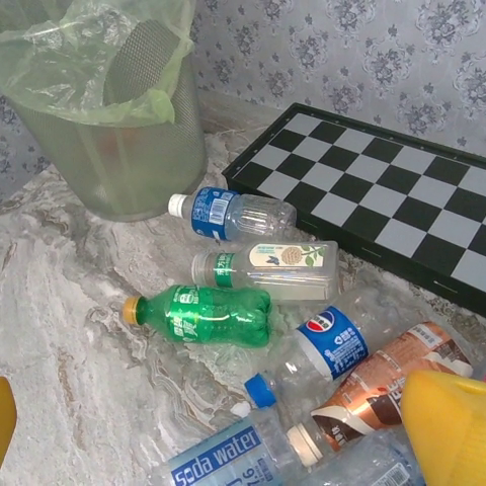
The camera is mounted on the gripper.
Input: which is closer to the gripper's fingertips, the checkerboard seen at <405, 203> or the green bottle? give the object's name.
Output: the green bottle
Input: Reply with right or left: which side of the checkerboard seen at <405, 203> is the bag-lined bin seen at <95, 142> on in the image?
Output: left
Input: For the bag-lined bin seen at <95, 142> to reach the green bottle, which vertical direction in the image does it need to move?
Output: down
